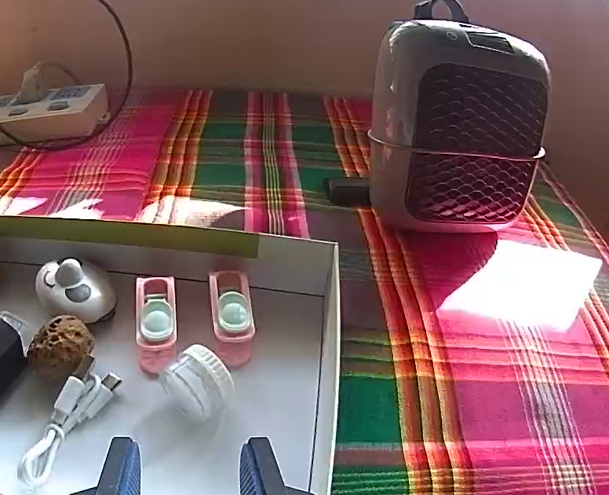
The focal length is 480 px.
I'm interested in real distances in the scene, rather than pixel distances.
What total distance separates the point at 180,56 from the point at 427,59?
313 millimetres

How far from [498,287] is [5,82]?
20.87 inches

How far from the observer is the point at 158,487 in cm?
15.9

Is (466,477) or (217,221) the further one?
(217,221)

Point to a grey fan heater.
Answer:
(454, 118)

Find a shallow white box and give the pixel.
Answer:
(326, 354)

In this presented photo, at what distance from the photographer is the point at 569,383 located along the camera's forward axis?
0.229m

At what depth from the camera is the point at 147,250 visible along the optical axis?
236 millimetres

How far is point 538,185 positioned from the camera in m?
0.413

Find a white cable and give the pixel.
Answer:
[70, 416]

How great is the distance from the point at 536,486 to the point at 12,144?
458mm

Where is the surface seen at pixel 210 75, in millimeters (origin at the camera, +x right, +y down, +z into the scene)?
(-90, -185, 486)

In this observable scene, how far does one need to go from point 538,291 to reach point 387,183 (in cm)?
11.9

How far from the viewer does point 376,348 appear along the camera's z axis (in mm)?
230

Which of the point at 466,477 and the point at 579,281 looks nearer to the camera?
the point at 466,477

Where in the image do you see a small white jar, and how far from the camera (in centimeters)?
(198, 382), 17.6 centimeters

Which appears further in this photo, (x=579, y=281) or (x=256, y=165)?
(x=256, y=165)

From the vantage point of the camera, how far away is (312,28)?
0.460 meters

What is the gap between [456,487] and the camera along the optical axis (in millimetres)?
175

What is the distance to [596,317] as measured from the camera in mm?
276

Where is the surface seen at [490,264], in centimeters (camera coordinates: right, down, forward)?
(12.2, 0.7, 30.0)
